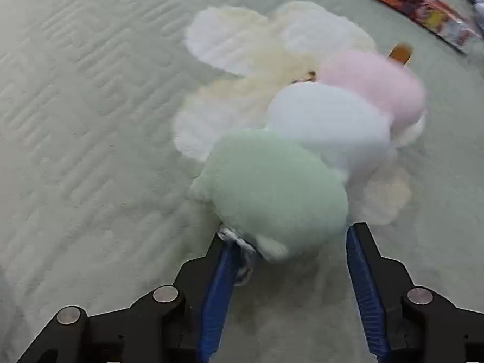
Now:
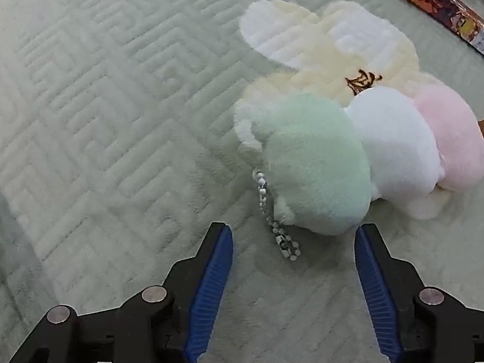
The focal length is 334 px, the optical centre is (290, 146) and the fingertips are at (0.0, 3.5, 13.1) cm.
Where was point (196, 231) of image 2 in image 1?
[136, 240]
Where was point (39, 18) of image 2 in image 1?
[3, 42]
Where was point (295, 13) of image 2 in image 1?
[244, 18]
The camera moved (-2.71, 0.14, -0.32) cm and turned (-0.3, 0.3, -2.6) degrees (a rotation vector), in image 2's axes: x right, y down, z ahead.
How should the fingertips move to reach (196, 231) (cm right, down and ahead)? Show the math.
Same point in image 1: (136, 240)
Lens distortion: too large to triangulate
Depth ~ 12.0 cm
Right of the camera ~ -3.6 cm
Down from the camera ~ 3.2 cm
Offset = (right, down, depth) - fingertips = (-3.6, 3.2, 12.0) - (0.0, 3.5, 13.1) = (-3.6, -0.3, -1.1) cm
Would closing now pinch that exact spot? maybe
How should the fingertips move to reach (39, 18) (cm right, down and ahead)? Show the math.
Same point in image 1: (3, 42)
Lens distortion: too large to triangulate
Depth ~ 13.8 cm
Right of the camera ~ -14.1 cm
Down from the camera ~ -7.2 cm
Offset = (right, down, depth) - fingertips = (-14.1, -7.2, 13.8) - (0.0, 3.5, 13.1) = (-14.1, -10.7, 0.7) cm
Would closing now pinch that exact spot? no
